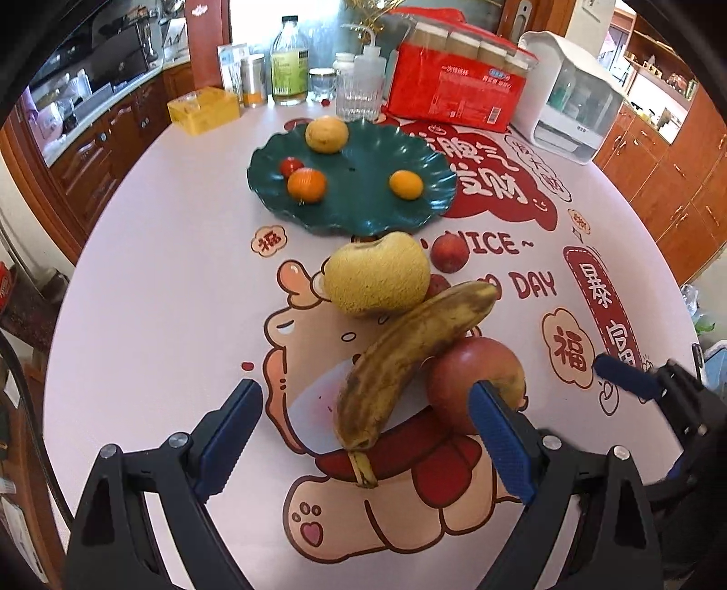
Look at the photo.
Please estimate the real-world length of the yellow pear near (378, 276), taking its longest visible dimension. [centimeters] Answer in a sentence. Based on the photo, the length of the yellow pear near (378, 276) is estimated at 8 cm.
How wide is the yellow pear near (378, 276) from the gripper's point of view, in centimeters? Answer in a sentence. The estimated width of the yellow pear near (378, 276) is 5 cm.
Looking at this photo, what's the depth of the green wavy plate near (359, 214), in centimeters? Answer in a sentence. From the lens, the green wavy plate near (359, 214) is about 27 cm away.
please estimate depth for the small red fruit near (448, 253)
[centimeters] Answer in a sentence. The small red fruit near (448, 253) lies at roughly 23 cm from the camera.
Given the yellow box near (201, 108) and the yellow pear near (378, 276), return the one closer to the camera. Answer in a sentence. Checking the yellow box near (201, 108) against the yellow pear near (378, 276), the one with less depth is the yellow pear.
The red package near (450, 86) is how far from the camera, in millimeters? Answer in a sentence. The red package near (450, 86) has a depth from the camera of 358 mm.
